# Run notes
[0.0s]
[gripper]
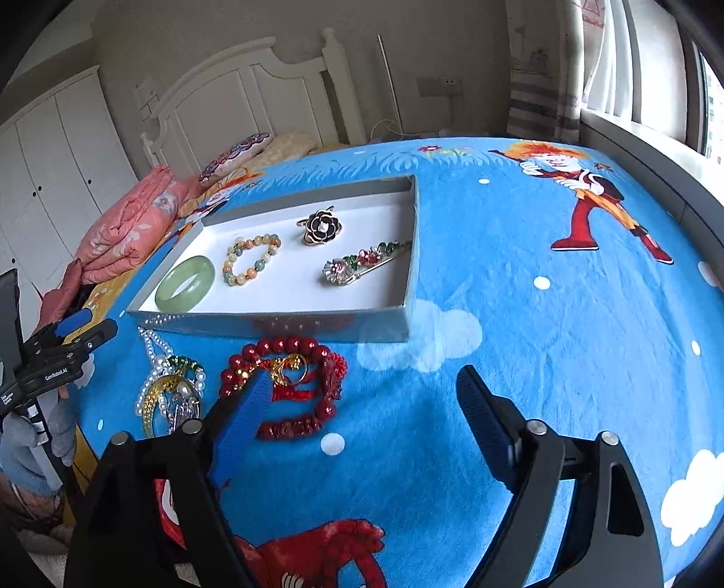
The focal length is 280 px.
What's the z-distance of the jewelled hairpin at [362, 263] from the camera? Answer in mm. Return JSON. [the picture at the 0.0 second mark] {"result_mm": 205}
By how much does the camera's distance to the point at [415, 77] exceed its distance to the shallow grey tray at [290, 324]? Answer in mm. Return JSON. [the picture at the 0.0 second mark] {"result_mm": 662}
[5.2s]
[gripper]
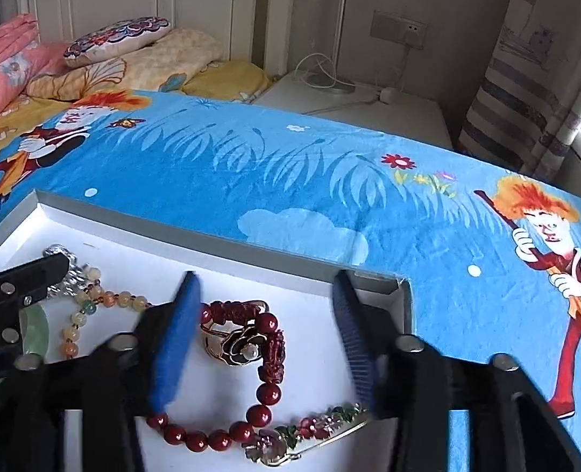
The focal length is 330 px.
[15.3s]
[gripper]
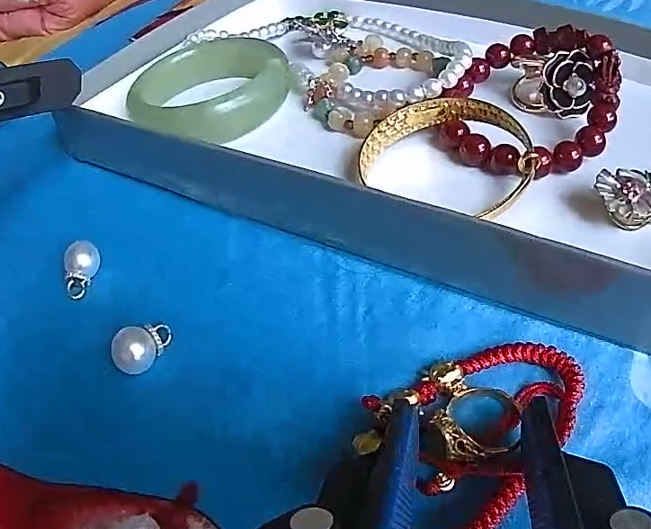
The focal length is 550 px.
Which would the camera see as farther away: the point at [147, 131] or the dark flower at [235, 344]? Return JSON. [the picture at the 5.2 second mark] {"result": "point at [147, 131]"}
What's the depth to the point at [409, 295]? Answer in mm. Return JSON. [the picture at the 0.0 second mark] {"result_mm": 142}
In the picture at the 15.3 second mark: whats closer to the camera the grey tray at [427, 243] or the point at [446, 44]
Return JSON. {"result": "grey tray at [427, 243]"}
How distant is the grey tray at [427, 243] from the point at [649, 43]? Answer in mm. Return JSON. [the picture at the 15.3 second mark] {"result_mm": 174}
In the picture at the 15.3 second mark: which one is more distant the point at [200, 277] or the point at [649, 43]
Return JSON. {"result": "point at [649, 43]"}
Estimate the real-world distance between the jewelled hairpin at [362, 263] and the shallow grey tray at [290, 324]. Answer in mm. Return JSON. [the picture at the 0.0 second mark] {"result_mm": 73}
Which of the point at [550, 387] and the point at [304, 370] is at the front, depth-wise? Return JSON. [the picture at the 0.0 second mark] {"result": "point at [550, 387]"}
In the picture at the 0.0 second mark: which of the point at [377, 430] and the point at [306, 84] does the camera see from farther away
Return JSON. {"result": "point at [306, 84]"}
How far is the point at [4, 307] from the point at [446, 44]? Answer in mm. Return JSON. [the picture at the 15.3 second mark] {"result_mm": 218}
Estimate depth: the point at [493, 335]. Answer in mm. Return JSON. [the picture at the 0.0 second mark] {"result_mm": 150}
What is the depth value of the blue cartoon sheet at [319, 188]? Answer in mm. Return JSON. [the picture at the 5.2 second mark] {"result_mm": 300}
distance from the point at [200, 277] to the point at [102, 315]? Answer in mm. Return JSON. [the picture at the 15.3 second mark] {"result_mm": 36}
